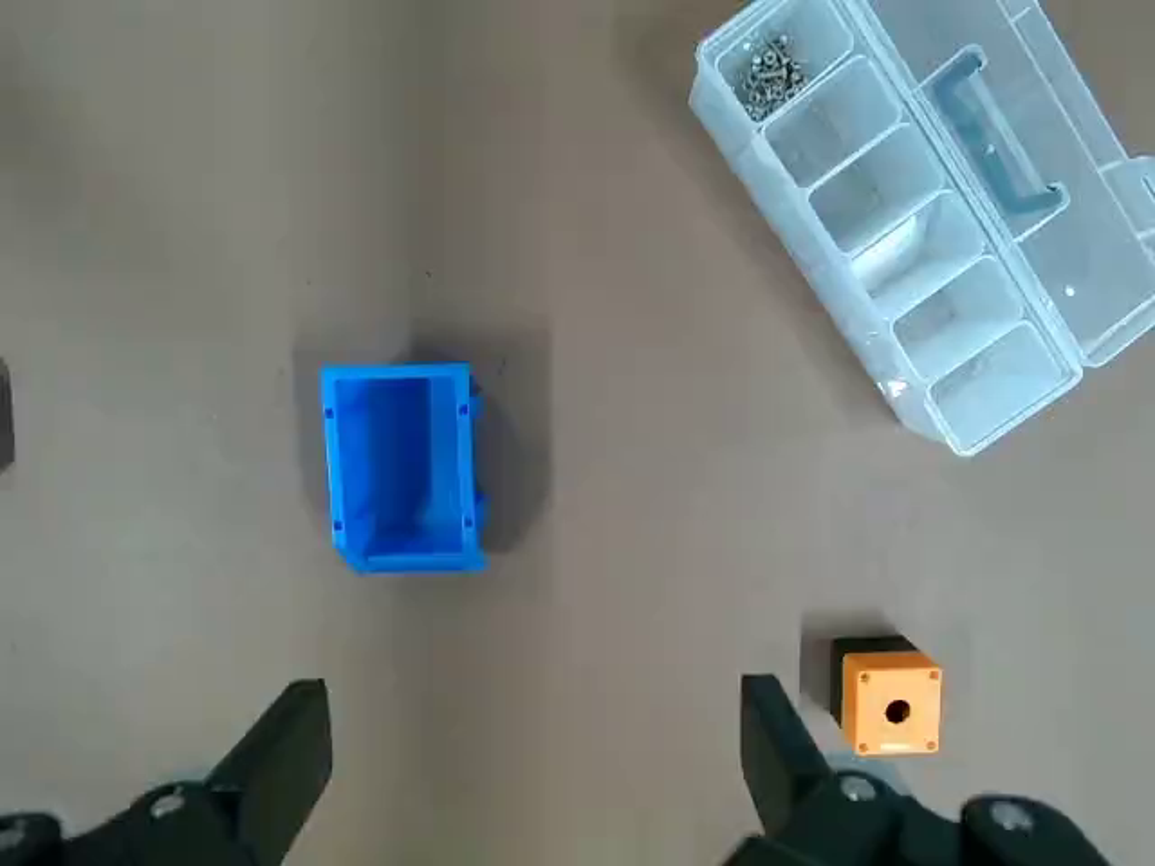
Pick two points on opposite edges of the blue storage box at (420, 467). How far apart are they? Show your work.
True size: about 11.2 cm
Opposite edges: (329, 471), (474, 466)
Size in pixels = sqrt((474 - 329)^2 + (471 - 466)^2) = 145 px
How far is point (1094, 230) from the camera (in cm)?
54.2
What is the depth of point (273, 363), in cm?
60.5
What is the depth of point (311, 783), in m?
0.131
